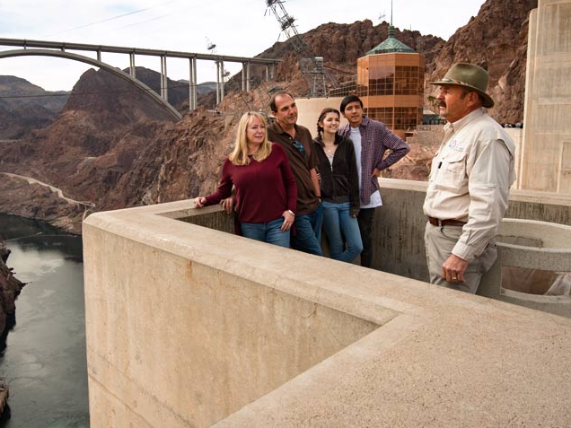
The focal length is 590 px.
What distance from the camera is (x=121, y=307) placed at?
380cm

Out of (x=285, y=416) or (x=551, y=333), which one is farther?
(x=551, y=333)

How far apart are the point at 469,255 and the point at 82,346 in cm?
3583

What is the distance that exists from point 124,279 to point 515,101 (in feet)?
133

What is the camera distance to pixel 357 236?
4.94 m

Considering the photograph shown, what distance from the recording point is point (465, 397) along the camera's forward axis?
5.37 ft

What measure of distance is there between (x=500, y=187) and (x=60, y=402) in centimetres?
3051

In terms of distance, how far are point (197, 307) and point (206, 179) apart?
162 ft

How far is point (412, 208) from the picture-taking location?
524 cm

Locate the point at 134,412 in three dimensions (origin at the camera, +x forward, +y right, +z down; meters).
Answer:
(3.77, -0.98, 1.29)

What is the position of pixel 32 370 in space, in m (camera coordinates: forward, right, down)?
(33.05, -14.54, 8.99)

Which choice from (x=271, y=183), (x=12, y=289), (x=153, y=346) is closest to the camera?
(x=153, y=346)

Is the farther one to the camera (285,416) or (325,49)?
(325,49)

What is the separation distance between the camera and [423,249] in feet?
16.8

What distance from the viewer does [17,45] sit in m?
44.5

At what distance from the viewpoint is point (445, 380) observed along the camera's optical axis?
1723 mm

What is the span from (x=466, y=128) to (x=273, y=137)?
1813 millimetres

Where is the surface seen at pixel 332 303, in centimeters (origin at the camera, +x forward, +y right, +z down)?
(236, 19, 36)

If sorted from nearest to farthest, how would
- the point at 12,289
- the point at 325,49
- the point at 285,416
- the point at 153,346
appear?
the point at 285,416
the point at 153,346
the point at 12,289
the point at 325,49

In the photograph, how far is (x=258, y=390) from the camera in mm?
2756

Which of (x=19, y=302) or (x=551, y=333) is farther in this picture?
(x=19, y=302)

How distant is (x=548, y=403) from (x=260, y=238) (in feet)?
9.57

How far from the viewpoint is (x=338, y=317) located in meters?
2.34
